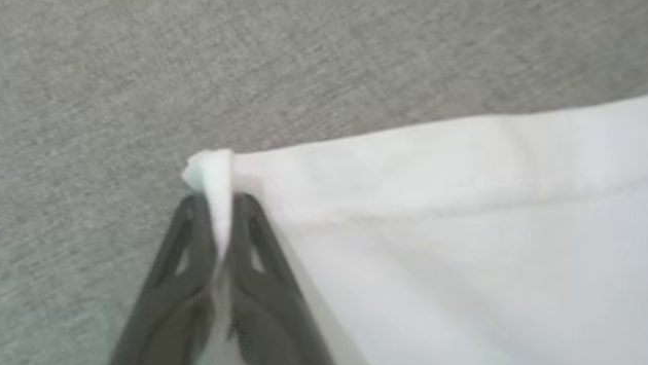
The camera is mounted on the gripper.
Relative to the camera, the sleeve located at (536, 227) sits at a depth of 10.7 cm.
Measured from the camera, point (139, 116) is 10.7 cm away.
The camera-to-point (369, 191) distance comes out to 10.6 cm.
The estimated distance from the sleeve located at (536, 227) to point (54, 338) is 9.8 cm.
